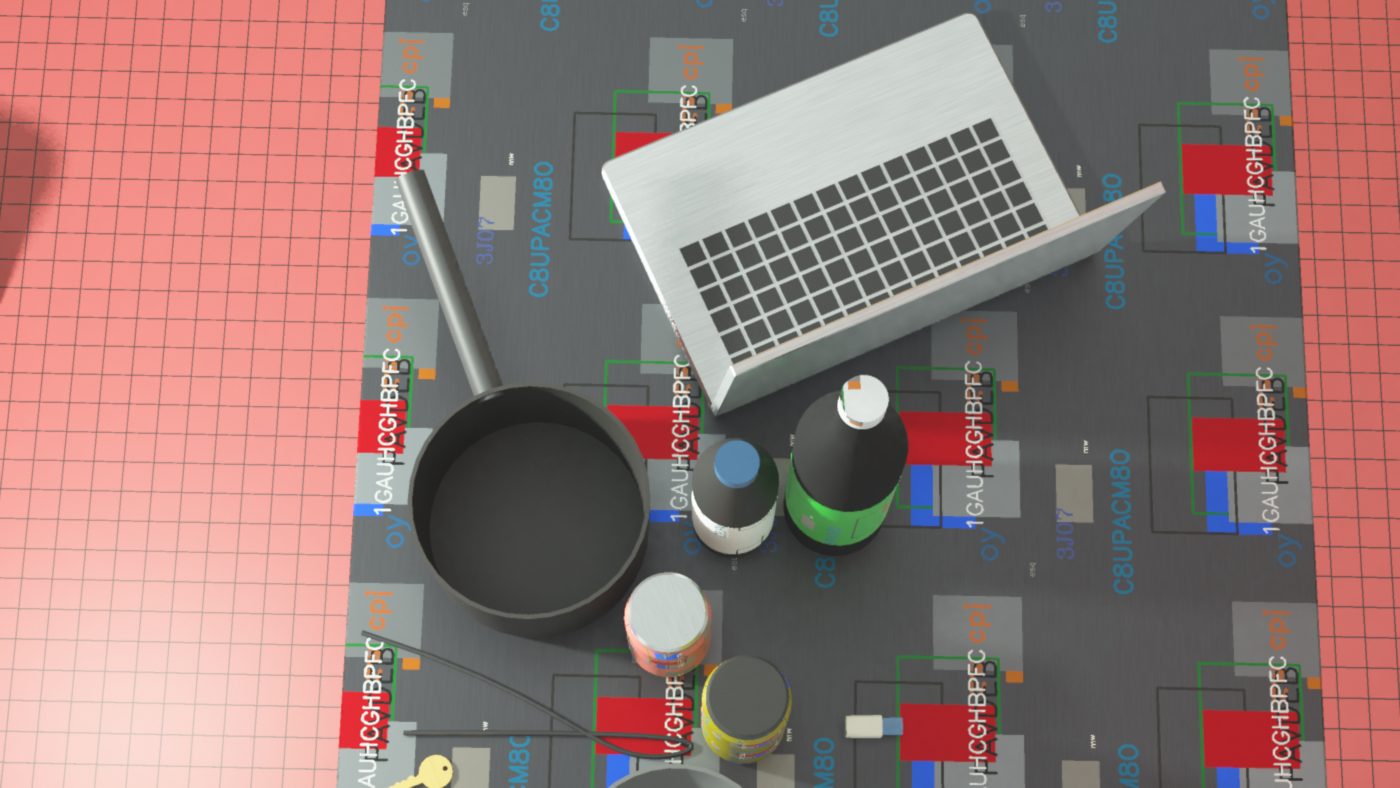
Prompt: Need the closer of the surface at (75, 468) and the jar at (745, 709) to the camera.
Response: jar at (745, 709)

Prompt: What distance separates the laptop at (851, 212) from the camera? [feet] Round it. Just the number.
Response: 6

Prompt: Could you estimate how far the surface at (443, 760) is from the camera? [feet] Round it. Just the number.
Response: 5

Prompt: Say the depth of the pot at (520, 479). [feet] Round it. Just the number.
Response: 6

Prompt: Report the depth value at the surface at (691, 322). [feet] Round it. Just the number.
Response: 6

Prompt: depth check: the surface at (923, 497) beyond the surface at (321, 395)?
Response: No.

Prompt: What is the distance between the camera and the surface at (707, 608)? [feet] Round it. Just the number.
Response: 5

